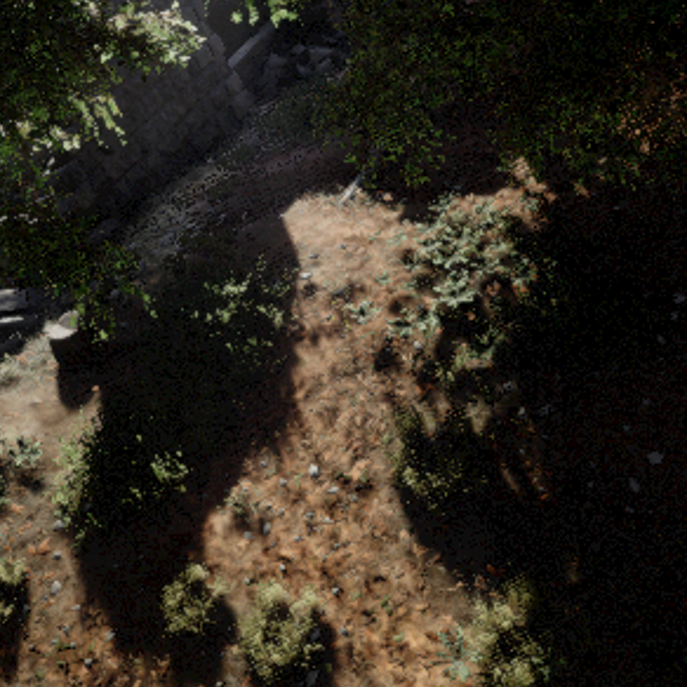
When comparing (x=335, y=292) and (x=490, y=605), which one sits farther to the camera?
(x=335, y=292)

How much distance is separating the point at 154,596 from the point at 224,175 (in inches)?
269

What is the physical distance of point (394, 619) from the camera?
21.6ft

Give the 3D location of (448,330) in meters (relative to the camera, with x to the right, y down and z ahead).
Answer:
(1.03, -0.19, 8.18)

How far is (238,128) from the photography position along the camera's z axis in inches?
567

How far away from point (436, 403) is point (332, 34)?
1364cm

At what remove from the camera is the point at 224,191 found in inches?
436

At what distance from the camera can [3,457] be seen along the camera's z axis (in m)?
8.26

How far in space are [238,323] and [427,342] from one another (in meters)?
2.24

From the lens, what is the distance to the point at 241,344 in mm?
8311

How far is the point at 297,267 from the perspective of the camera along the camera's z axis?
945cm

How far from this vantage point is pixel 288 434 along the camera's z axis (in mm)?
7922

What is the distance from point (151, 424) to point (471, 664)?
11.2 feet

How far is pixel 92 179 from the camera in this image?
37.1 feet

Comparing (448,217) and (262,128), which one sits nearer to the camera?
(448,217)

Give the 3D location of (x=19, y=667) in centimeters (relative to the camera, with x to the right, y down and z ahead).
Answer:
(-279, 272, 665)

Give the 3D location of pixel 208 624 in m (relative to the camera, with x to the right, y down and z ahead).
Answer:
(-1.17, 2.27, 6.68)

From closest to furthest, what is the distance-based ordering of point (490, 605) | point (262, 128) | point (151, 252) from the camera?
1. point (490, 605)
2. point (151, 252)
3. point (262, 128)

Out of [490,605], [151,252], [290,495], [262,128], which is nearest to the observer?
[490,605]

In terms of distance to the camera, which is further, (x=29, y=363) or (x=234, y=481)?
(x=29, y=363)

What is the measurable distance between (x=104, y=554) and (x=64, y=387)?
2555 millimetres

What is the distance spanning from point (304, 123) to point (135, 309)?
4362mm

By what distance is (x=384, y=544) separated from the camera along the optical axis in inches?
274
